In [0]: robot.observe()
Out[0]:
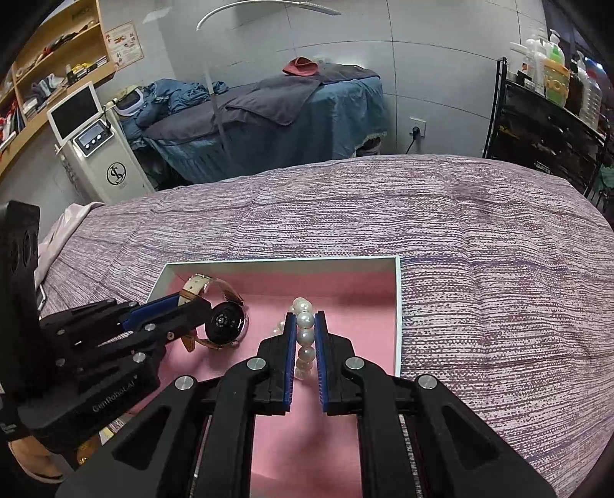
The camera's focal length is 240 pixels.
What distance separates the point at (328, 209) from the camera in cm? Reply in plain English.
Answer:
Close to 24.4 cm.
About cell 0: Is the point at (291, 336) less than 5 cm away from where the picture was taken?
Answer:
nope
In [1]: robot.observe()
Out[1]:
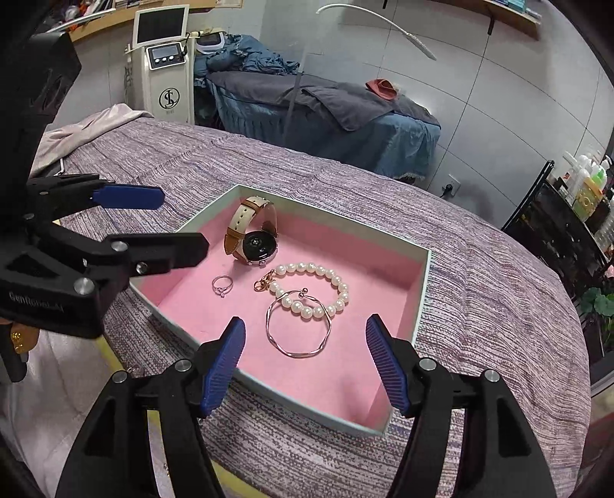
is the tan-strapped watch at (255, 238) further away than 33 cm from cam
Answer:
nope
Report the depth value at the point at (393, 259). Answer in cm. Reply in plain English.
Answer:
It's about 20.1 cm away.
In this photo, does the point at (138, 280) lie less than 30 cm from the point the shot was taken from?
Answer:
yep
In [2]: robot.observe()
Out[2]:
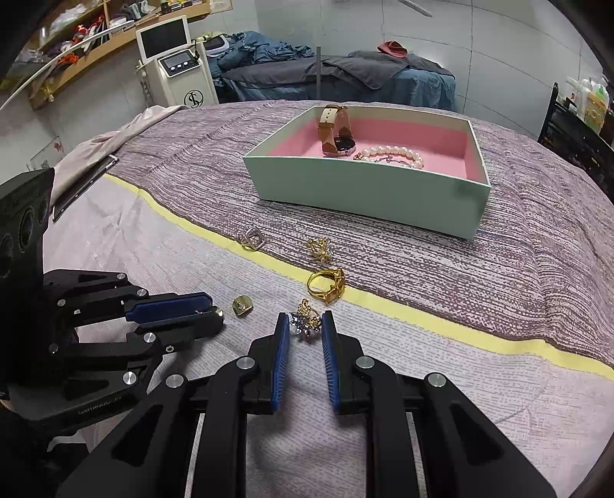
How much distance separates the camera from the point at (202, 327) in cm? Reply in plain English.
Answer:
Close to 12.7 cm.
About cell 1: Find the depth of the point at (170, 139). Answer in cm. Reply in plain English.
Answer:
Estimated at 39.9 cm.
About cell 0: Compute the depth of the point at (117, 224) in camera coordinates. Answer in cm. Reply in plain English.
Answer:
The depth is 38.1 cm.
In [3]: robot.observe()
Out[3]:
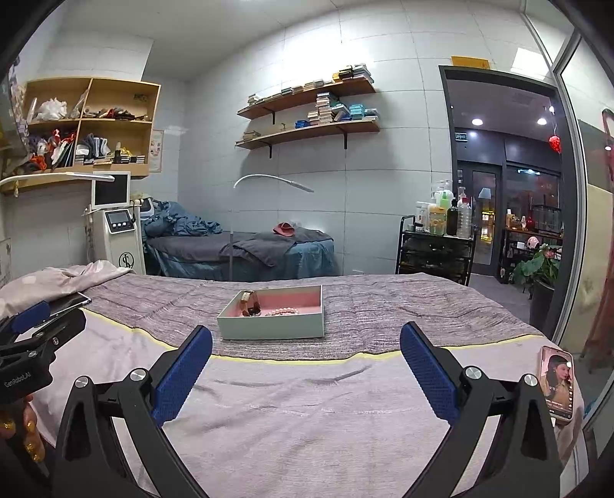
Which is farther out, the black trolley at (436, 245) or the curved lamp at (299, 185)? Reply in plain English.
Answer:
the curved lamp
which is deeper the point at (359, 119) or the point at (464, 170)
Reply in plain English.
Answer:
That's the point at (464, 170).
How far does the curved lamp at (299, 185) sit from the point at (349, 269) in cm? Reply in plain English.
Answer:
Estimated: 70.2 cm.
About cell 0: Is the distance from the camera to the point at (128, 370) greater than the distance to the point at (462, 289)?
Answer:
nope
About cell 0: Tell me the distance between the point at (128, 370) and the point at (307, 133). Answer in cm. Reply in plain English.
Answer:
Best guess: 74.6 cm.
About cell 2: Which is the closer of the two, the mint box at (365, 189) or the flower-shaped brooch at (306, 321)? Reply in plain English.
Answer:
Should be the flower-shaped brooch.
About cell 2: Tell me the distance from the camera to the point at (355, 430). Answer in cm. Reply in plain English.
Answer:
That's 8.3 cm.
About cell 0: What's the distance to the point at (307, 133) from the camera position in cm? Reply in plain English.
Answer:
It's 66.9 cm away.
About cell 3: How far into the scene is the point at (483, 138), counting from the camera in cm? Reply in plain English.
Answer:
I'd say 300.9 cm.
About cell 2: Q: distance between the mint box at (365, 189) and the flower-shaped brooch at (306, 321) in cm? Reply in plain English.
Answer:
Just about 10.0 cm.
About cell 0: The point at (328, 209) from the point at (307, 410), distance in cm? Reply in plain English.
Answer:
18.9 cm
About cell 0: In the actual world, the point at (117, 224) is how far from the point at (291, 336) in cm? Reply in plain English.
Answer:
Somewhere around 50.0 cm.
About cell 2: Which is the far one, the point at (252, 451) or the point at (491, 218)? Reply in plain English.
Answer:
The point at (491, 218) is farther.
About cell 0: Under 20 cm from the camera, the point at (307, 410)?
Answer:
yep
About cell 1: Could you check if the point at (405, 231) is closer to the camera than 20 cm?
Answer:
nope
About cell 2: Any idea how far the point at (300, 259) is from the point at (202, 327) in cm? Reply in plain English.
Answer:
Roughly 8.1 cm.
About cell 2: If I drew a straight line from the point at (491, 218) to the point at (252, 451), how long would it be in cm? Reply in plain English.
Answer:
About 23.6 cm.
